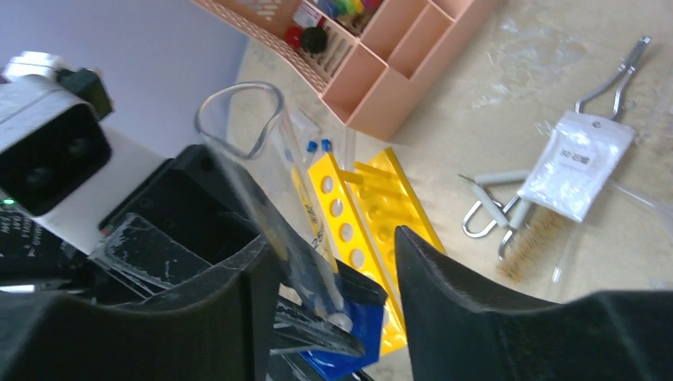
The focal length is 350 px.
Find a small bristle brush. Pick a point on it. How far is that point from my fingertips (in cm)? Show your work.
Where the fingertips would meet: pixel (339, 231), depth ~ 15.0 cm
Small bristle brush: pixel (531, 241), depth ~ 33.3 cm
Ahead = object depth - fingertip depth = 33.3 - 15.0 = 18.3 cm
Right of the fingertips ~ 18.5 cm
Down from the fingertips ~ 2.9 cm
Total distance = sqrt(ahead**2 + right**2 + down**2) = sqrt(18.3**2 + 18.5**2 + 2.9**2) = 26.2 cm
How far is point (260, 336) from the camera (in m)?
0.097
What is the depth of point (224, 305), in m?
0.070
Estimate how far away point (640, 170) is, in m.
0.297
